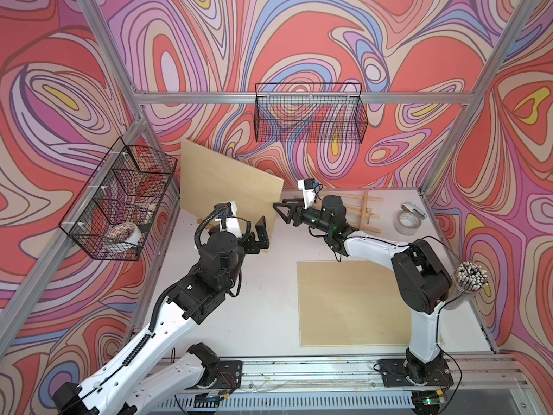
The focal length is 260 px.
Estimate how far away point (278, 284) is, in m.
0.927
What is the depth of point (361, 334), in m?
0.817
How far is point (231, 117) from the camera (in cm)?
99.1
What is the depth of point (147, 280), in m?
0.992
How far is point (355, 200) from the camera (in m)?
1.174
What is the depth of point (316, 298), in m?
0.891
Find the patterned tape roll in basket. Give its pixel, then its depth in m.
(130, 233), 0.726 m
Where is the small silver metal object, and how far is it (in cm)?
(409, 206), 113.1 cm
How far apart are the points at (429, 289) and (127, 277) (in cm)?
89.7
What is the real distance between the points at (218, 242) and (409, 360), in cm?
59.5
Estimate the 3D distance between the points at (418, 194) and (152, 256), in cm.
121.9
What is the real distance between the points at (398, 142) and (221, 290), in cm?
93.8
